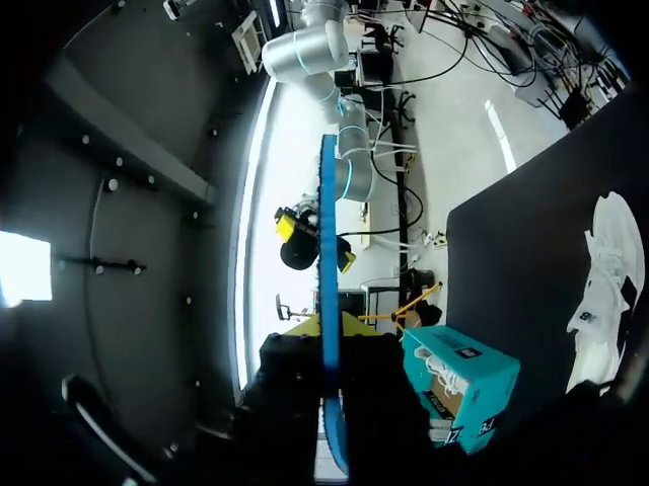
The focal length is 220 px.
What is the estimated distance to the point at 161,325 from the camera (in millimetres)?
2040

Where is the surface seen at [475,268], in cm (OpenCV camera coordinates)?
(41.1, 8.7, 49.9)

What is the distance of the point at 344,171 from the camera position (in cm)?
48.3

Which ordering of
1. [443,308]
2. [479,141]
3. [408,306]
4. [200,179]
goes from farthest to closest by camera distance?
[200,179] > [408,306] > [443,308] > [479,141]

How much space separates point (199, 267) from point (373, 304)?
2763 millimetres

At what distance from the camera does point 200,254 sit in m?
2.947

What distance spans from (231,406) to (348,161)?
4.428m

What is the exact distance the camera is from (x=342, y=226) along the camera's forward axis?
323.4cm

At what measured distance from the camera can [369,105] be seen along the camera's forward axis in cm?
265.5

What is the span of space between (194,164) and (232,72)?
228.2 centimetres

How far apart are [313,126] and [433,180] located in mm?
2360

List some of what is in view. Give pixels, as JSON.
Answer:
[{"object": "shoebox", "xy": [460, 380]}, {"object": "insole", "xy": [329, 254]}, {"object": "shoe", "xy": [607, 294]}]

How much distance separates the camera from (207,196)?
9.009ft

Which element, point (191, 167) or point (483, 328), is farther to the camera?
point (191, 167)

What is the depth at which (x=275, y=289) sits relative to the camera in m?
3.129

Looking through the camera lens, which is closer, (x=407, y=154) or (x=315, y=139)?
(x=407, y=154)

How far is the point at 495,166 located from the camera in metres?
1.157

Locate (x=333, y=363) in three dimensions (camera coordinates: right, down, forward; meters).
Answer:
(0.001, 0.045, 0.067)
